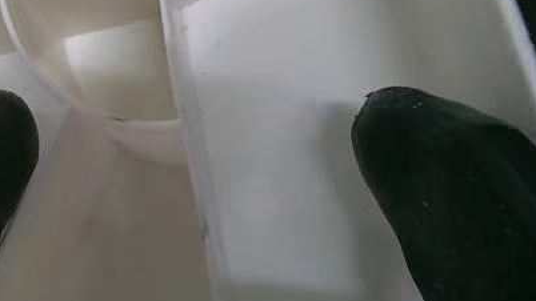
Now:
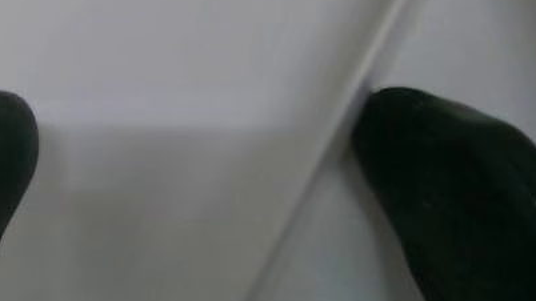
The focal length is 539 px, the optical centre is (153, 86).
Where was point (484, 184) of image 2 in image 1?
on the gripper
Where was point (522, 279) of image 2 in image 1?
on the gripper
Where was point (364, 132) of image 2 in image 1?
on the gripper
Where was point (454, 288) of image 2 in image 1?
on the gripper
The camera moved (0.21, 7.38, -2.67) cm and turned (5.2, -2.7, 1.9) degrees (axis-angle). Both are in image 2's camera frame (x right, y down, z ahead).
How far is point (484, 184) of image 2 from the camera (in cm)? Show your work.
In image 1: it moves with the camera, so can't triangulate
Estimated depth ~ 6.6 cm
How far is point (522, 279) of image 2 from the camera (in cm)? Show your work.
In image 1: it moves with the camera, so can't triangulate
Estimated depth ~ 5.9 cm
